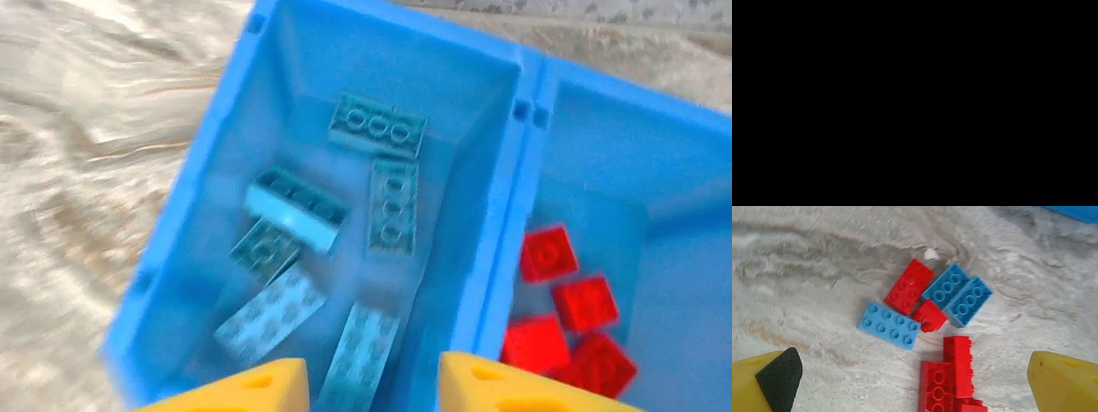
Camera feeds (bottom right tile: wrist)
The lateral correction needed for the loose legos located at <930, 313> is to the right.
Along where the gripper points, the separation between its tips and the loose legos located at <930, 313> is 153mm.
